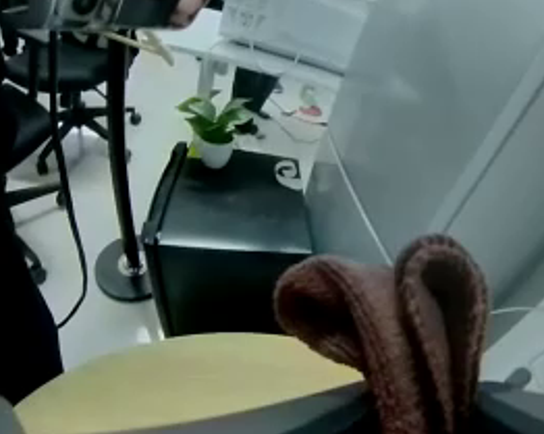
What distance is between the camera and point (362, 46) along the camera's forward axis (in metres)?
0.671

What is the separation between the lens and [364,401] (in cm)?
8.2

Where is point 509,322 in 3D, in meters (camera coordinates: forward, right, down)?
(0.549, 0.520, 0.258)

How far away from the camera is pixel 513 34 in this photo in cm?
25.8

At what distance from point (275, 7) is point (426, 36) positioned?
553 millimetres

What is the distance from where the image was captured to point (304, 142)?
220.9 centimetres

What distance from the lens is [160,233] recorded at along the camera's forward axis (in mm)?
745

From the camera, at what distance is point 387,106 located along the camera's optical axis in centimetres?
53.6

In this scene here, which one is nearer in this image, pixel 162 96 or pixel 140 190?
pixel 140 190

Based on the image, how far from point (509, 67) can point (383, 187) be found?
0.307 m

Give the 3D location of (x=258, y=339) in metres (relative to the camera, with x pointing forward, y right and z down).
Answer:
(0.348, -0.021, 0.131)

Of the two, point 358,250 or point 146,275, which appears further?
point 146,275

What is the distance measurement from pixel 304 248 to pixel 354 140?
0.287 meters

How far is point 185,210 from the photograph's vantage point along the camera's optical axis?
0.809 metres

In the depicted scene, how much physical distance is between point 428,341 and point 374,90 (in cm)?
61.3

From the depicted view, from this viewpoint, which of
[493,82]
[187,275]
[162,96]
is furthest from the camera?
[162,96]

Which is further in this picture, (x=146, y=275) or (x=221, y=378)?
(x=146, y=275)

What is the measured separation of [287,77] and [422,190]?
62.1 cm

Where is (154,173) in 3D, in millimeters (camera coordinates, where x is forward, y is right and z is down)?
(1687, -591, -211)

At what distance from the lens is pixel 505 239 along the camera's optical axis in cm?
50.1

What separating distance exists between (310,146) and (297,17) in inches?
53.07

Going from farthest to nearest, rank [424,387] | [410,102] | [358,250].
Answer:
[358,250], [410,102], [424,387]

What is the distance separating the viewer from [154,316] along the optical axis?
1.105m
